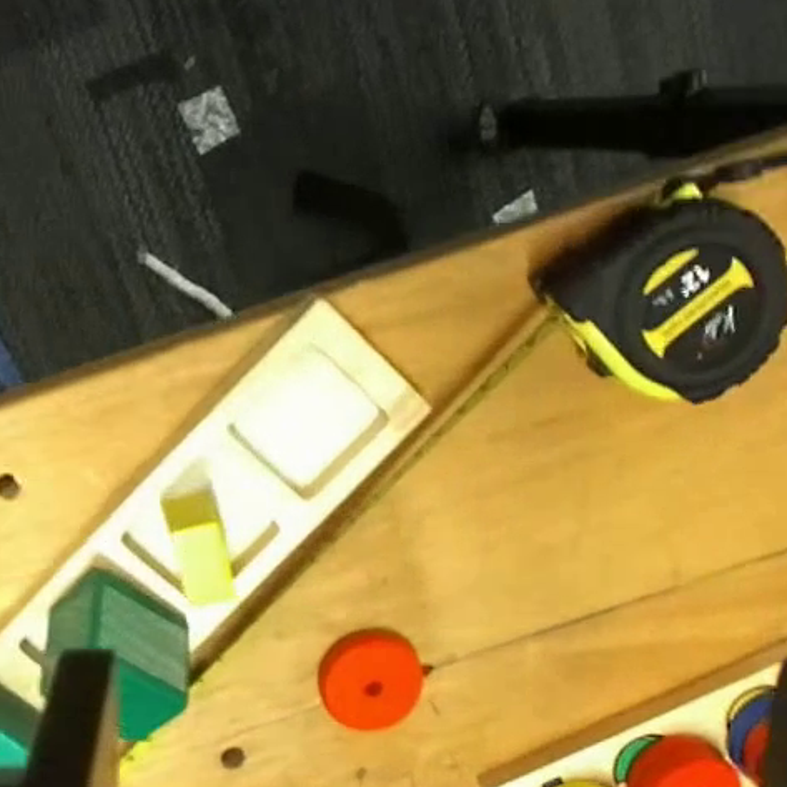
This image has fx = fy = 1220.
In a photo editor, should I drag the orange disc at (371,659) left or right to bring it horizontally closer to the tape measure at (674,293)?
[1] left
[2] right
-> [2]
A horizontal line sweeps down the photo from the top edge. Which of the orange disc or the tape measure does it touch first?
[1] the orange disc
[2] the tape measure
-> [2]
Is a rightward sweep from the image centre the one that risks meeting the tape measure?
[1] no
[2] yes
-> [2]
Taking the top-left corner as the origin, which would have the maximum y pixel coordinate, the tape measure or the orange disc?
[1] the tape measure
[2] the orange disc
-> [2]
